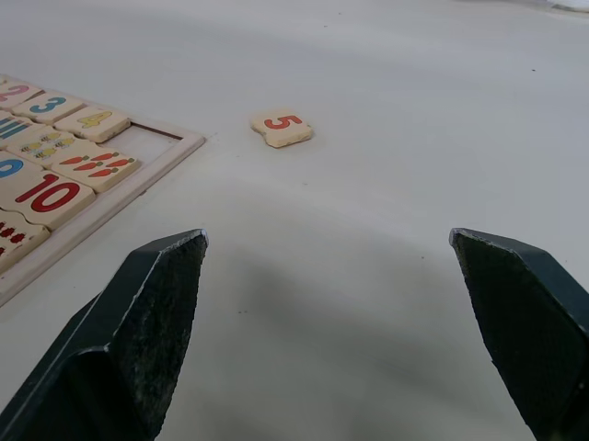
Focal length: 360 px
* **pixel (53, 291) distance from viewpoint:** 133 mm.
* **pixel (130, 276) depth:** 68 mm.
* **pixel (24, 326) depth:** 123 mm.
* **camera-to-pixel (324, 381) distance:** 110 mm.
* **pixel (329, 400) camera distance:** 106 mm.
